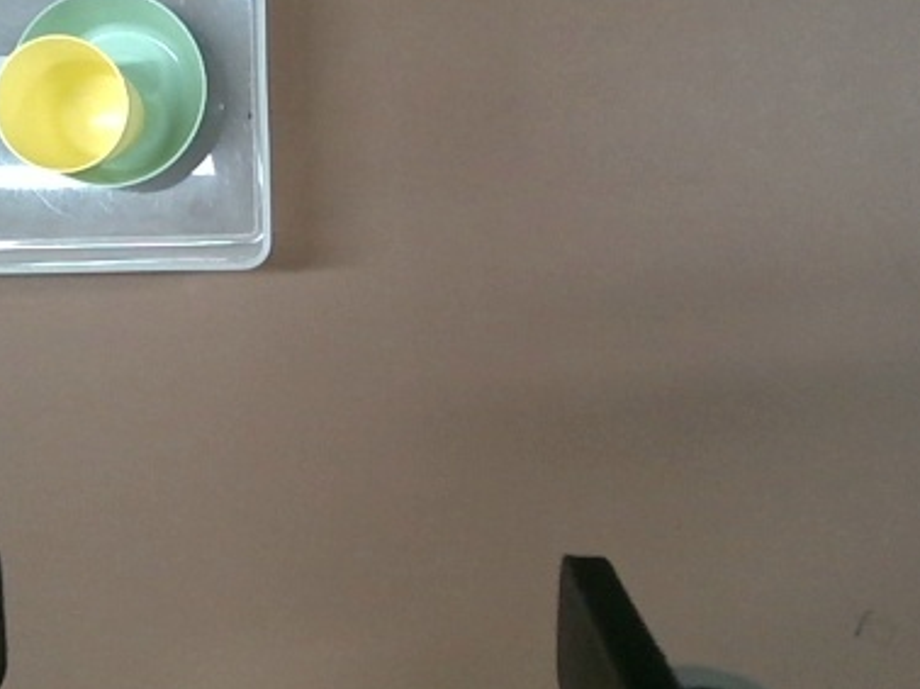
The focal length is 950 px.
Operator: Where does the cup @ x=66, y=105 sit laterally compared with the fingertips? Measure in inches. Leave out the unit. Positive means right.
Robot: -5.7
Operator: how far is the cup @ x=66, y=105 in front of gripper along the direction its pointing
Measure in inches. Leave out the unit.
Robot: 14.9
